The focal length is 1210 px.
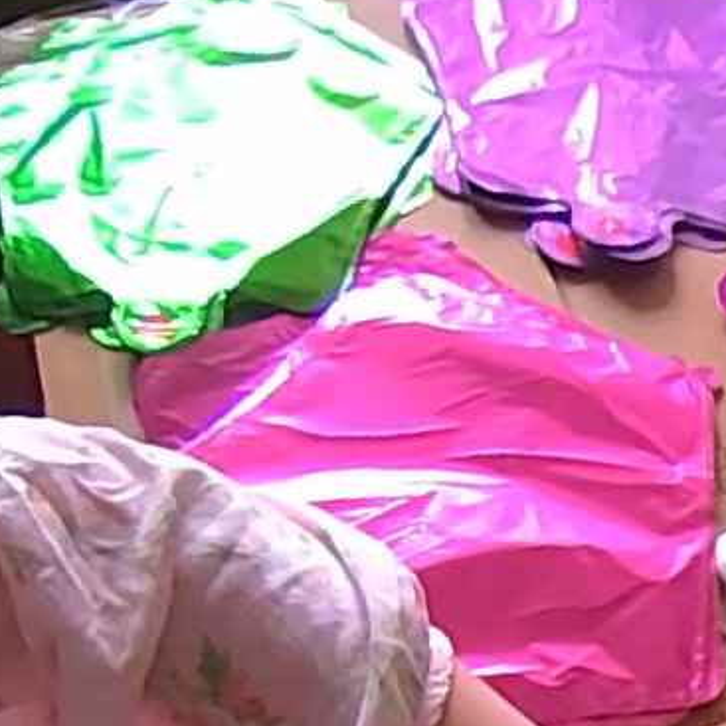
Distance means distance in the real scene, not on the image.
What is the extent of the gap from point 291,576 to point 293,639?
20 millimetres

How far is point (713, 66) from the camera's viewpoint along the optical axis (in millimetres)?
703

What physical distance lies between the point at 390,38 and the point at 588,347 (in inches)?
10.61

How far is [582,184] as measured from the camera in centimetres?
62.9

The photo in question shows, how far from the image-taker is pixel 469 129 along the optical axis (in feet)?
2.19

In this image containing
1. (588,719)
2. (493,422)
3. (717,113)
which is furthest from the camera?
(717,113)

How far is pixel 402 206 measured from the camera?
641 millimetres

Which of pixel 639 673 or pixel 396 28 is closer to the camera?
pixel 639 673

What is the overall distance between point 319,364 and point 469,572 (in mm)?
132

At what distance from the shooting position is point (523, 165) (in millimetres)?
646

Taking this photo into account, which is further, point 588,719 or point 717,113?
point 717,113

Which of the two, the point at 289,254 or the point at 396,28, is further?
the point at 396,28

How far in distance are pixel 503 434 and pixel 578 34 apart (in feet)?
0.95

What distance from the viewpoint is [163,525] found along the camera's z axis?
0.36 metres

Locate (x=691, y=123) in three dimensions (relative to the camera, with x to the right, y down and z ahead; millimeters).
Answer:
(183, -134, 673)

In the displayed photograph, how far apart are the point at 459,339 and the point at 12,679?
0.908 ft

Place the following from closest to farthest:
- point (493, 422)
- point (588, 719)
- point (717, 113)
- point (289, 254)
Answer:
point (588, 719), point (493, 422), point (289, 254), point (717, 113)

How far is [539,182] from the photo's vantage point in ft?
2.09

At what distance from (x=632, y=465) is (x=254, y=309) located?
0.20m

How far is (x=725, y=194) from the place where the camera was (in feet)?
2.08

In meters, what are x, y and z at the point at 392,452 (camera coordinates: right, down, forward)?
(0.013, 0.040, 0.539)

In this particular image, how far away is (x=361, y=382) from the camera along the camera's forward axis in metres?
0.57

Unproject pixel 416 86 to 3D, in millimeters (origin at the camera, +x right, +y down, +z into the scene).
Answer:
(31, -157, 695)
